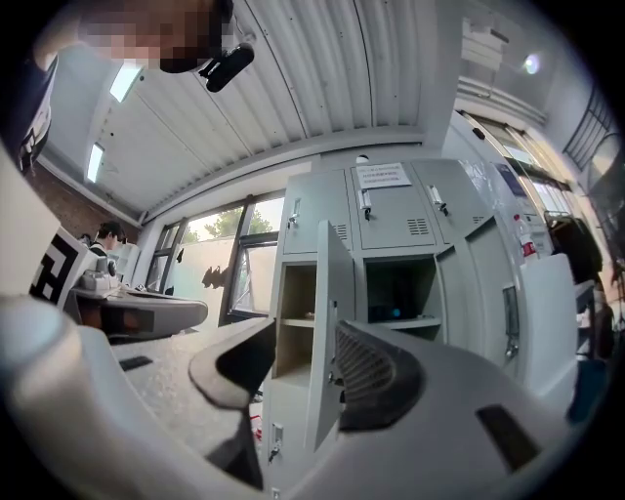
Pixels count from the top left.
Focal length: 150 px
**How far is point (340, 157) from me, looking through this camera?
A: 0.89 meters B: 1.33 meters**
B: 1.33 meters

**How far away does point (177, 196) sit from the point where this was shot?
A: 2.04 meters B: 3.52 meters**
A: 2.04 meters

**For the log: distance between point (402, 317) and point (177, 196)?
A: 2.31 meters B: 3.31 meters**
B: 3.31 meters

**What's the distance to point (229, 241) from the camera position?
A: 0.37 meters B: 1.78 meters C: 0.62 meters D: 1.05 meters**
B: 1.78 meters

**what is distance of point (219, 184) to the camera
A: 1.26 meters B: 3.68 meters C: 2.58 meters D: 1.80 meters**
D: 1.80 meters

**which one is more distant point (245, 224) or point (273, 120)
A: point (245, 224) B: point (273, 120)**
A: point (245, 224)

